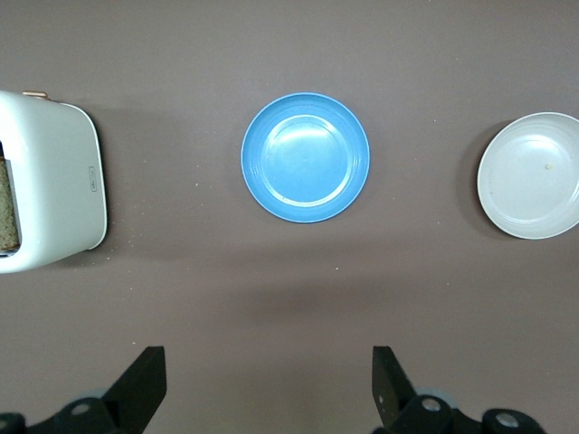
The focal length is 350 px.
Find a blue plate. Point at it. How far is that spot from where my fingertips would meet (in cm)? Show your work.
Where the fingertips would meet: pixel (270, 353), depth: about 16.4 cm
Blue plate: pixel (304, 149), depth: about 55.7 cm
Forward = object depth - fingertip depth = 55.7 - 16.4 = 39.3 cm
Right of the fingertips: about 2.9 cm
Down from the fingertips: about -17.5 cm
Straight-line distance = sqrt(forward^2 + right^2 + down^2) = sqrt(39.3^2 + 2.9^2 + (-17.5)^2) = 43.1 cm
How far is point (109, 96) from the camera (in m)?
0.55
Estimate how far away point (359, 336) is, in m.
0.61
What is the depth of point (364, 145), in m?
0.54
